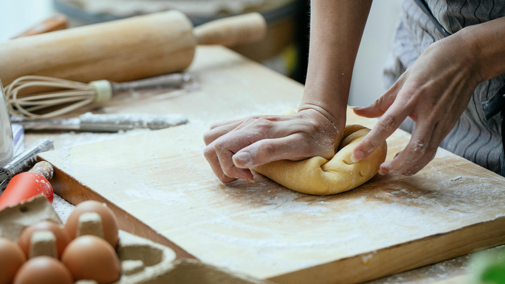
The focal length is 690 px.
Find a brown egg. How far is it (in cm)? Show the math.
Location: (105, 220)
Edge pixels: (72, 213), (117, 227)
Apparent span = √((117 - 72)² + (227 - 213)²) = 47 px
Physical span ≈ 4.1 cm
Depth = focal length · physical span / apparent span = 690 · 4.1 / 47 = 60.2 cm
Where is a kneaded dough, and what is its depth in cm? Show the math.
Location: (328, 169)
Edge pixels: (258, 172), (386, 152)
Apparent span = √((386 - 258)² + (172 - 152)²) = 130 px
Physical span ≈ 13.9 cm
Depth = focal length · physical span / apparent span = 690 · 13.9 / 130 = 73.8 cm
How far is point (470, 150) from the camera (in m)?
0.877
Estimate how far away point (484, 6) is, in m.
0.758
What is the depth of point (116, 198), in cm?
73.0
